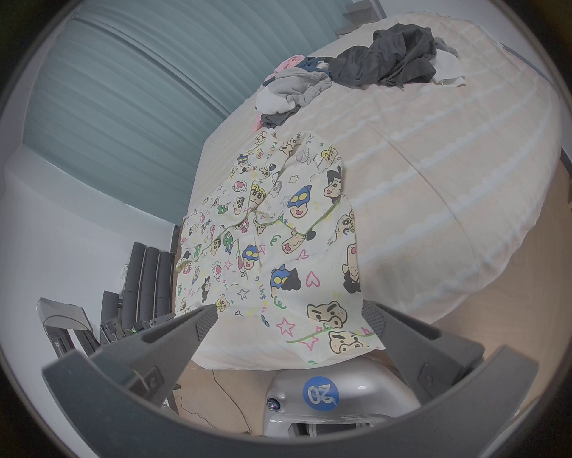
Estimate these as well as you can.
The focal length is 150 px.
Camera-to-pixel 215,111 range?
1. 113cm
2. 217cm
1.
Which is nearer in depth, pixel 168,297 or pixel 343,120?
1. pixel 343,120
2. pixel 168,297
1.
which is nearer, pixel 207,324 or pixel 165,148
1. pixel 165,148
2. pixel 207,324
2.
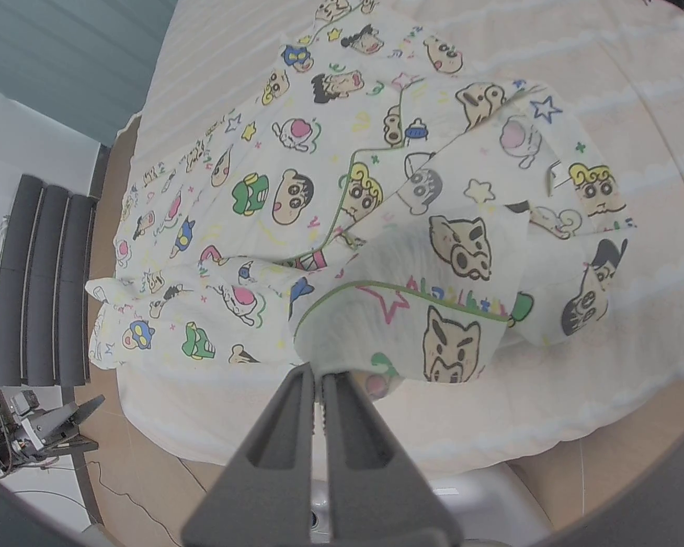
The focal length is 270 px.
Camera-to-pixel 430,442 range?
1. 19cm
2. 13cm
3. 28cm
4. 41cm
1.
Which is nearer in depth, pixel 296,50 or pixel 433,176?
1. pixel 433,176
2. pixel 296,50
1.
which is nearer, pixel 336,58 or pixel 394,177
1. pixel 394,177
2. pixel 336,58
1.
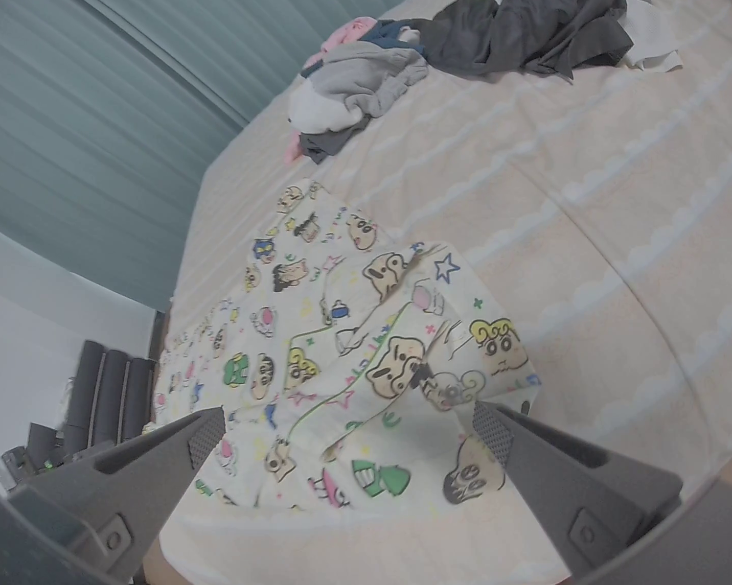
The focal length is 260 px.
Camera-to-pixel 107,278 range?
1. 142cm
2. 34cm
3. 69cm
4. 16cm
1.
Which is nearer in depth, pixel 528,113 or pixel 460,293?
1. pixel 460,293
2. pixel 528,113
1.
which is nearer, pixel 464,154 or pixel 183,97
1. pixel 183,97
2. pixel 464,154
2.
